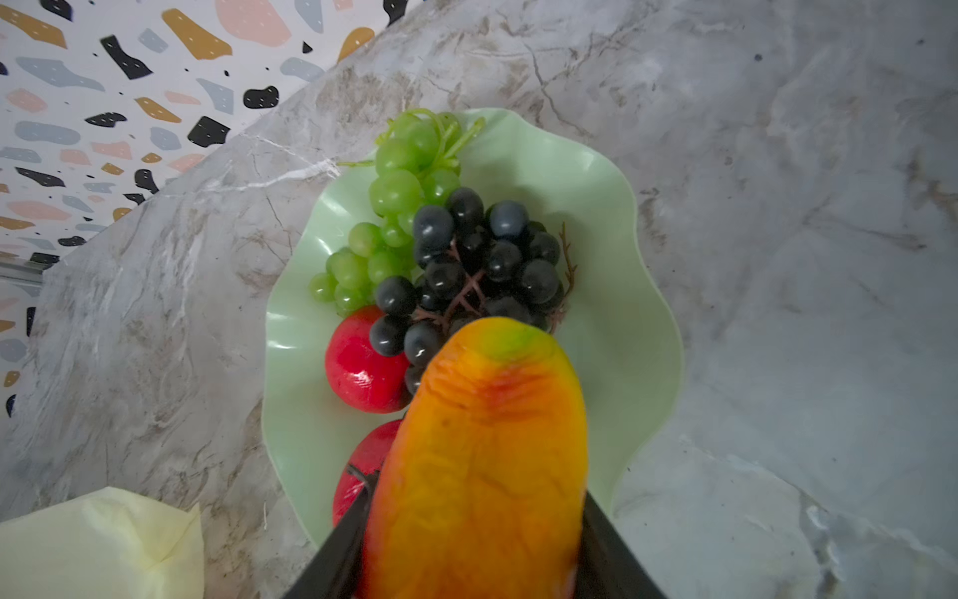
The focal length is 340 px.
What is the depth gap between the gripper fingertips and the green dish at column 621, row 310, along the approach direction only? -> Roughly 6.0 cm
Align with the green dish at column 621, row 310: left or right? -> Right
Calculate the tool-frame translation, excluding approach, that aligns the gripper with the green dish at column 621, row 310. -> 6.1 cm right, then 2.2 cm up
